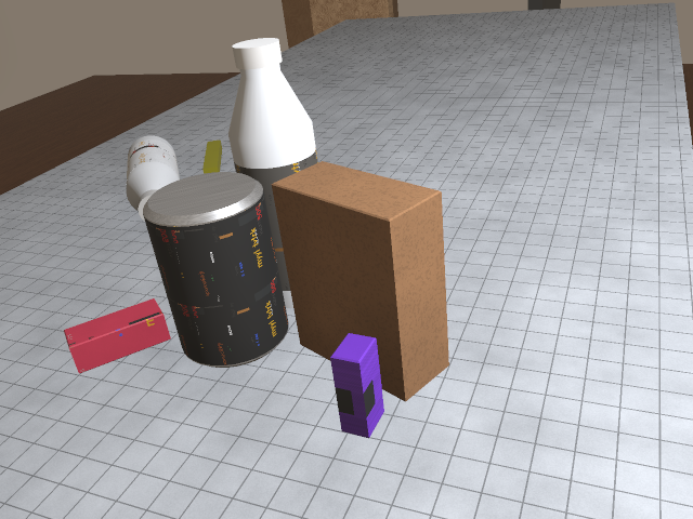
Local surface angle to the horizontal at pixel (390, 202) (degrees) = 0
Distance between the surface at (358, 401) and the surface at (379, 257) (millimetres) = 77
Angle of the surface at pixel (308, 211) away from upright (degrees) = 0
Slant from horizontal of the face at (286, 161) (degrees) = 89
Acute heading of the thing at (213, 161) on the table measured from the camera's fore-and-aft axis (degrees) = 4
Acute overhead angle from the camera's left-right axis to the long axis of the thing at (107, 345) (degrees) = 29
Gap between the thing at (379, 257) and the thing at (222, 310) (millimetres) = 12
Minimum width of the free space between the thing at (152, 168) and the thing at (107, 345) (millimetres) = 158
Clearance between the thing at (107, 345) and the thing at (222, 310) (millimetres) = 11
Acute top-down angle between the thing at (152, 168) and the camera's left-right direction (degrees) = 74
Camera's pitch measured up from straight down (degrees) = 61
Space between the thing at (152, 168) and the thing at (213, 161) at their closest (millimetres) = 28
